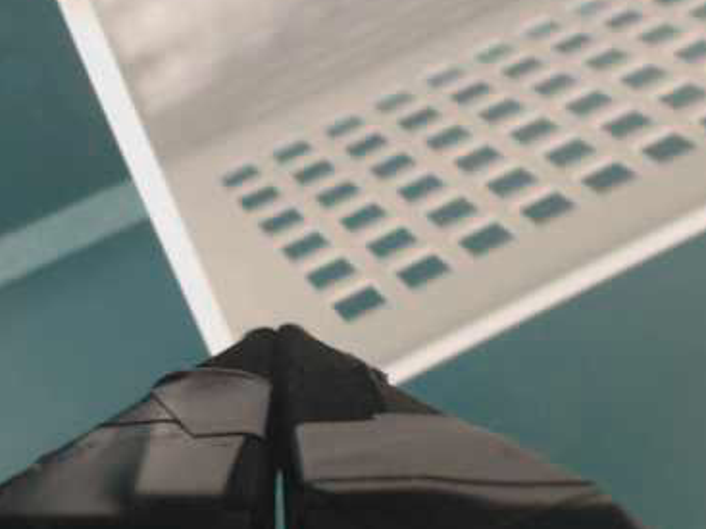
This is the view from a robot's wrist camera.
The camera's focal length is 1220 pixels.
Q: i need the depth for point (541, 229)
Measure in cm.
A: 26.4
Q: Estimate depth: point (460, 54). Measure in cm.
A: 34.8
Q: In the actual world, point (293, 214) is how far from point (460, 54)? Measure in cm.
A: 7.2
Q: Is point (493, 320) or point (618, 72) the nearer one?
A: point (493, 320)
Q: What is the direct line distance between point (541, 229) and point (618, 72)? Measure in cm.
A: 6.7
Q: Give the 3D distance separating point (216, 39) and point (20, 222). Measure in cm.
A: 7.6
